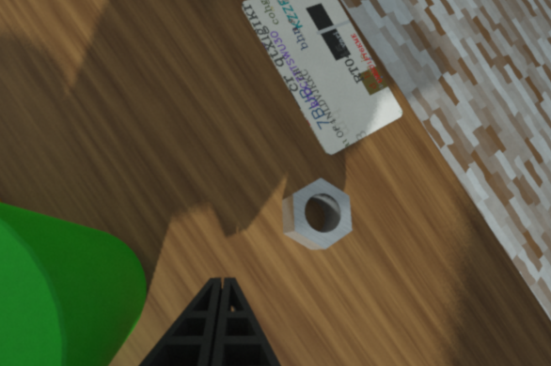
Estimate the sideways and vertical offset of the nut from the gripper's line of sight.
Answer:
4.5 centimetres to the right; 1.0 centimetres up
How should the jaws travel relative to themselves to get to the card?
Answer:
4.6 centimetres to the right; 6.6 centimetres up; 8.9 centimetres forward
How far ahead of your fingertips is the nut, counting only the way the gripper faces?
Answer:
3.5 centimetres
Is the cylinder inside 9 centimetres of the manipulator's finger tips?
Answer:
yes
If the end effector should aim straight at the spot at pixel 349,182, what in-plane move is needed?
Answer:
5.7 centimetres to the right; 1.6 centimetres up
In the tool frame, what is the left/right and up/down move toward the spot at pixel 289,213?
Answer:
2.5 centimetres to the right; 1.3 centimetres up
